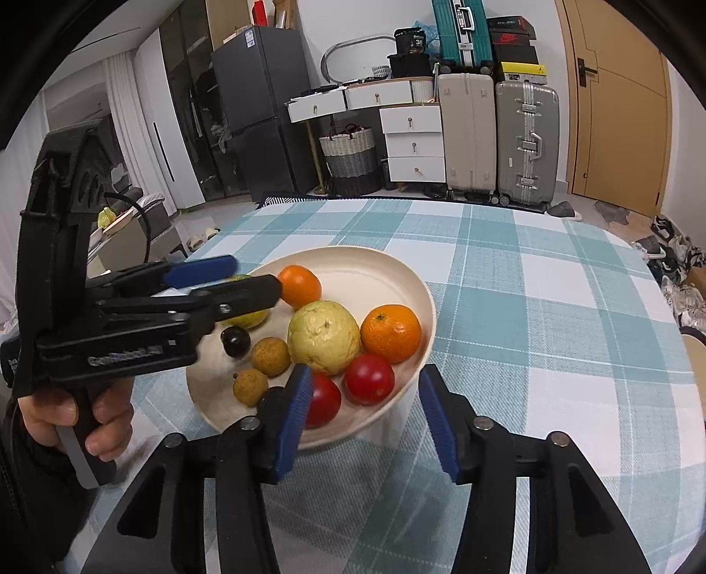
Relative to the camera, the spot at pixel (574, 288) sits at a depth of twenty-three centimetres.
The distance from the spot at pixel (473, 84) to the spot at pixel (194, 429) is one hundred seventy-five centimetres.
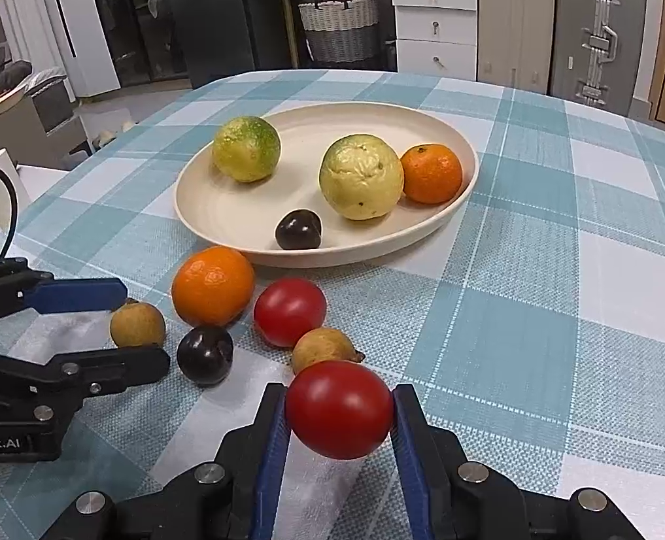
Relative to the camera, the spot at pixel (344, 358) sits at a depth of sixteen centimetres.
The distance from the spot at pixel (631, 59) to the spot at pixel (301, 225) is one hundred seventy-three centimetres.
